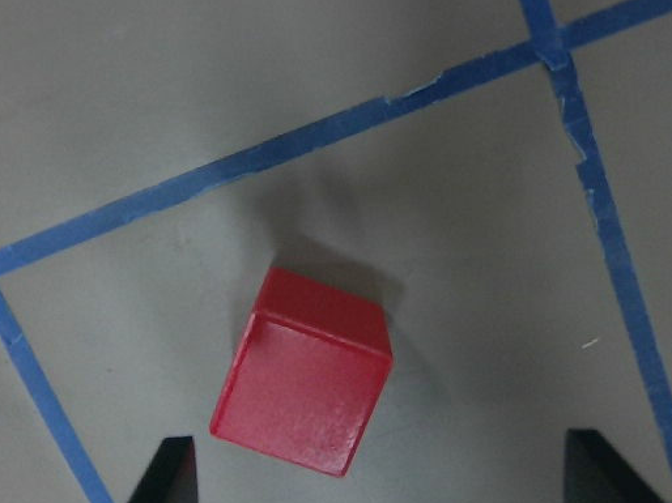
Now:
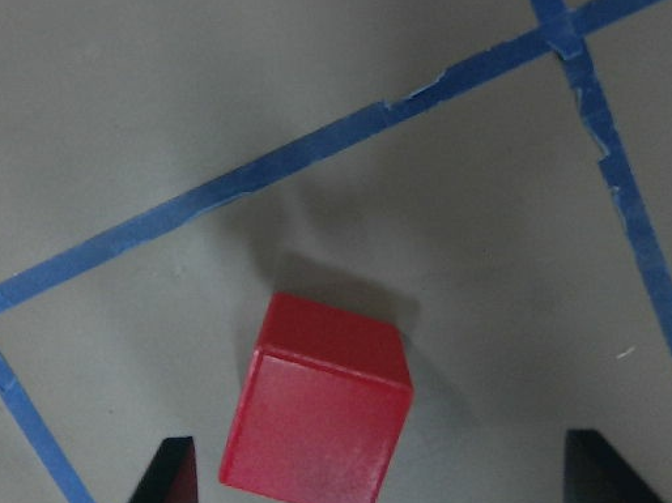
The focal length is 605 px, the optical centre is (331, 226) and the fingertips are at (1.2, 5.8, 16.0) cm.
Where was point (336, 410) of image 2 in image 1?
[322, 373]
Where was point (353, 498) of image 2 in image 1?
[332, 455]
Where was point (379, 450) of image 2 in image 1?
[359, 412]
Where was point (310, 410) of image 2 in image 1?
[298, 372]
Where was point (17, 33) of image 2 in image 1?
[50, 10]
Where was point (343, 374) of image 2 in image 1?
[330, 340]
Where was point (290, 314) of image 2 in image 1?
[285, 285]
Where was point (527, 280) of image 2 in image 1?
[504, 270]
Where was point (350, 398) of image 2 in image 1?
[335, 363]
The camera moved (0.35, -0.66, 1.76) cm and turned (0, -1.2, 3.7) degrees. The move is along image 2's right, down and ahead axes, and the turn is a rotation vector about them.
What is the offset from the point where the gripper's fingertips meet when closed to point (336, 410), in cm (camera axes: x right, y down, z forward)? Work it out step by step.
In image 1: (322, 373)
Lens distortion: small
Corrected for the turn = (322, 373) rotated by (0, 1.2, -3.7) degrees = (344, 373)
Parallax in y = 373 - 410 = -37 px
Pixels from centre = 373 - 226 = 147 px
Depth = (focal length * move down - pixels from centre * move ahead) / parallax = (605 * (-0.66) - 147 * 1.76) / (-37) = (-399.3 - 258.72) / (-37) = -658.02 / (-37) = 17.8 cm
Right of the camera = (x - centre x) * depth / focal length = (336 - 331) * 17.8 / 605 = 0.1 cm
Down from the camera = (y - centre y) * depth / focal length = (410 - 226) * 17.8 / 605 = 5.4 cm
Offset = (right, down, depth) - fingertips = (0.1, 5.4, 17.8) - (1.2, 5.8, 16.0) = (-1.1, -0.4, 1.8) cm
Between the fingers? no
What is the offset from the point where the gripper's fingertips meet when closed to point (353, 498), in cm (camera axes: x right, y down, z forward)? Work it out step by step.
In image 1: (332, 455)
Lens distortion: small
Corrected for the turn = (332, 455) rotated by (0, 1.2, -3.7) degrees = (359, 454)
Parallax in y = 454 - 498 = -44 px
Pixels from centre = 454 - 226 = 228 px
Depth = (focal length * move down - pixels from centre * move ahead) / parallax = (605 * (-0.66) - 228 * 1.76) / (-44) = (-399.3 - 401.28) / (-44) = -800.58 / (-44) = 18.2 cm
Right of the camera = (x - centre x) * depth / focal length = (353 - 331) * 18.2 / 605 = 0.7 cm
Down from the camera = (y - centre y) * depth / focal length = (498 - 226) * 18.2 / 605 = 8.2 cm
Offset = (right, down, depth) - fingertips = (0.7, 8.2, 18.2) - (1.2, 5.8, 16.0) = (-0.5, 2.4, 2.2) cm
Between the fingers? no
